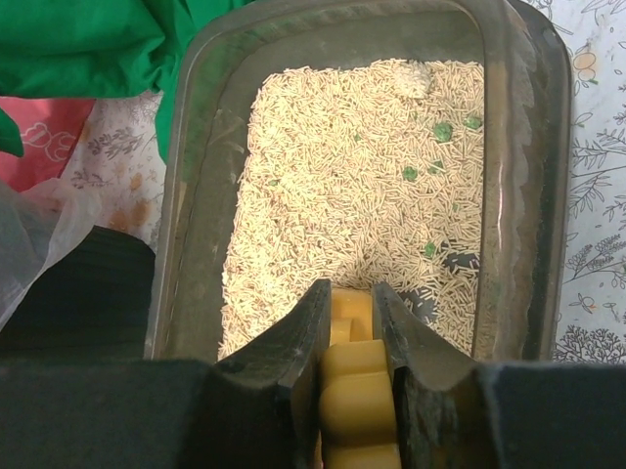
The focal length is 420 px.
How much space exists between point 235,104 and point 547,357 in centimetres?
28.6

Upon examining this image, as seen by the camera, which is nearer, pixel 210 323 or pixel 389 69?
pixel 389 69

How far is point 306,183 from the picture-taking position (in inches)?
13.40

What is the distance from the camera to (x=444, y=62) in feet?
0.95

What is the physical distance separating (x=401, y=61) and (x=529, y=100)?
139 millimetres

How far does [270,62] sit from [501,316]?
0.856ft

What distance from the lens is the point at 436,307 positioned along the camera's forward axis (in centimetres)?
27.1

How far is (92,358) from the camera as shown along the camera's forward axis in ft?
1.22

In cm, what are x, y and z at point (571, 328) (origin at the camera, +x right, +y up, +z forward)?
(15.3, -5.6, 23.5)

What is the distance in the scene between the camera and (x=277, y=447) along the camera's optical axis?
0.209 feet

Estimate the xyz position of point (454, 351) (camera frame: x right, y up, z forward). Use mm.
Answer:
(29, -24, 84)

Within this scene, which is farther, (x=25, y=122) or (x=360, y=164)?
(x=25, y=122)

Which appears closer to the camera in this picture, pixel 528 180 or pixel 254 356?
pixel 254 356

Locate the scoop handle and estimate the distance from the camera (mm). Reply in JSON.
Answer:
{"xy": [357, 392], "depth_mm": 89}

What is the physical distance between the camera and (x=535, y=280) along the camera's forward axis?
18.8cm

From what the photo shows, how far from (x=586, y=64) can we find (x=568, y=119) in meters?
0.09

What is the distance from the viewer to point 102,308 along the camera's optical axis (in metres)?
0.38

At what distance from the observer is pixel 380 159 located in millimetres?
308
